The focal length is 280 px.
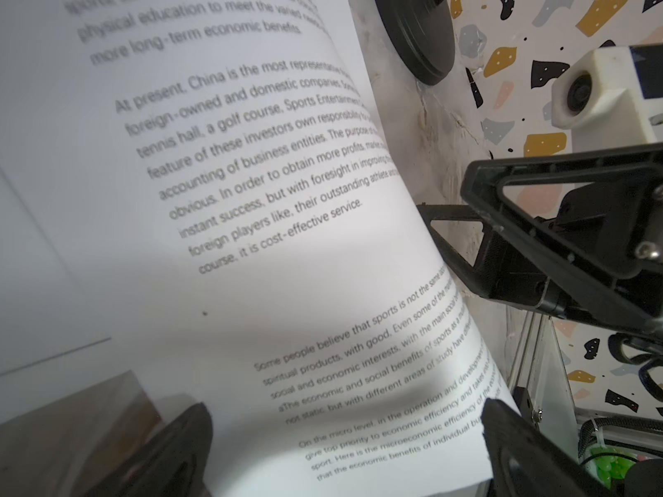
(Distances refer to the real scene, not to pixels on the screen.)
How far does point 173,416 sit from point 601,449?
63.5cm

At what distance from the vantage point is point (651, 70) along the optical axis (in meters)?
0.135

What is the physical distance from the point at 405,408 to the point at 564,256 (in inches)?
3.24

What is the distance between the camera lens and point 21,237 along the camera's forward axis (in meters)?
0.076

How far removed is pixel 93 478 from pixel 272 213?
0.085 meters

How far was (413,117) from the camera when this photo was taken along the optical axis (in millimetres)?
231

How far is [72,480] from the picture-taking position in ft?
0.242

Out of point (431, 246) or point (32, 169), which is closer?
point (32, 169)

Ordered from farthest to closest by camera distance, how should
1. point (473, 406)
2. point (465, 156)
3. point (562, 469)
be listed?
point (465, 156)
point (473, 406)
point (562, 469)

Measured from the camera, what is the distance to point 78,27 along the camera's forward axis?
86 millimetres

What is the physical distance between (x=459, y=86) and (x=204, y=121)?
1.054 feet

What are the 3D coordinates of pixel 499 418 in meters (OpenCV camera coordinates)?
(0.051, 0.048, 0.079)

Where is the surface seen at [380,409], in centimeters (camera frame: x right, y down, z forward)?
(2.0, 6.0, 10.7)

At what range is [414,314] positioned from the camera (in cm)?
10.9

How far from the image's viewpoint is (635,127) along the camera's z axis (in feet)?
0.435

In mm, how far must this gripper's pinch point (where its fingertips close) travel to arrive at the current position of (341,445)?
25

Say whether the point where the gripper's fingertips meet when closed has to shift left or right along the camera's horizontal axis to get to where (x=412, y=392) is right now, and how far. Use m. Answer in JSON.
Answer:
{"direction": "right", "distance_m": 0.029}

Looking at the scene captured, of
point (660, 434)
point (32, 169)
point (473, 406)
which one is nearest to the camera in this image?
point (32, 169)

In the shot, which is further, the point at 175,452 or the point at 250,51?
the point at 250,51

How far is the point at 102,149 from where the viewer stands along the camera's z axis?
0.085m

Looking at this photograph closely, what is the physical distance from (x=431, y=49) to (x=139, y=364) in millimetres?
280

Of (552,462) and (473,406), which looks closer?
(552,462)

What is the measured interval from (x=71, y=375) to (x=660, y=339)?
190 millimetres

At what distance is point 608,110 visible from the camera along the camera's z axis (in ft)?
0.470

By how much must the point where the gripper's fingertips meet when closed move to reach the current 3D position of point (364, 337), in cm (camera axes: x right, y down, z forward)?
(0.8, -2.4, 1.1)

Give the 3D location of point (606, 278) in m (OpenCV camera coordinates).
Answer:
(0.100, 0.010, 0.095)

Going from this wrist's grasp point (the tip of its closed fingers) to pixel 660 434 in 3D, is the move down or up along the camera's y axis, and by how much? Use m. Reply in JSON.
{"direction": "down", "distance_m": 0.217}
